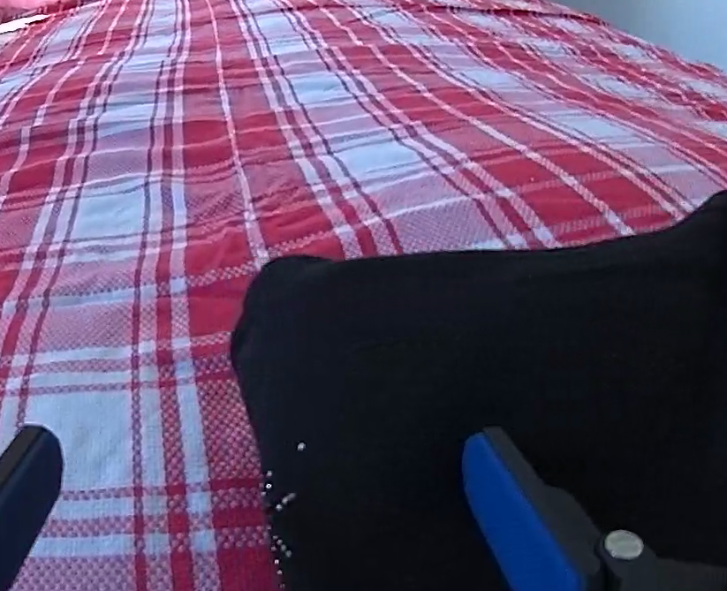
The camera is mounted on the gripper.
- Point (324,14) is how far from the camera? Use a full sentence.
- The camera is separated from point (324,14) by 702 millimeters.
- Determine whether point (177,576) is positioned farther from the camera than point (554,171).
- no
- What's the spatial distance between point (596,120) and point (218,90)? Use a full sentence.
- The 3D distance between point (596,120) and point (218,90) comes to 320 millimeters.
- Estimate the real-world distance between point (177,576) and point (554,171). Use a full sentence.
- The Euclidean distance from point (177,576) to point (554,171) measures 260 millimeters.
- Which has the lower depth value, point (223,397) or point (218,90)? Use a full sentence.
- Of point (223,397) and point (218,90), the one in front from the camera's view is point (223,397).
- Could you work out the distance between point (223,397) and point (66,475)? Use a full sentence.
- The distance separating point (223,397) and point (66,475) is roughly 63 millimeters.
